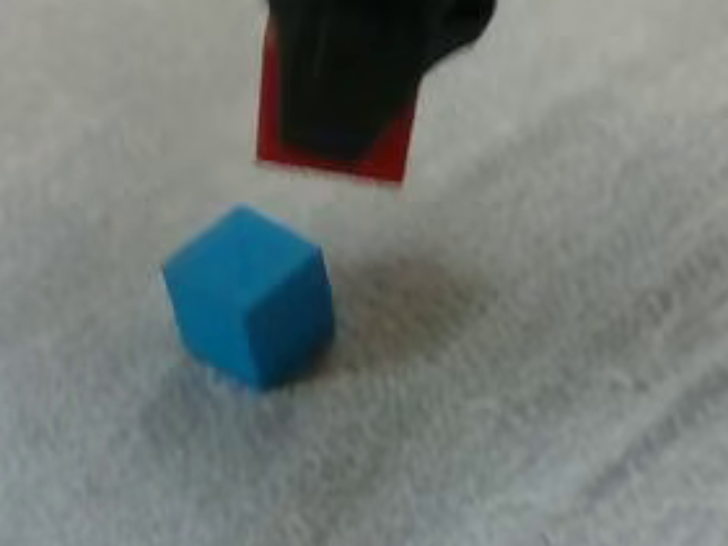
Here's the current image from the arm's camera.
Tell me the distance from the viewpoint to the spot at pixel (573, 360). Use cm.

54.8

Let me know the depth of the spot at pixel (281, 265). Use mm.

541

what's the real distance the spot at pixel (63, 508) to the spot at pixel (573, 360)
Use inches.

7.0

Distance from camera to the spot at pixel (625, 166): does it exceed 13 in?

yes

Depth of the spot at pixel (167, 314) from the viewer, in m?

0.592

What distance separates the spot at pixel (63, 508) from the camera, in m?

0.528

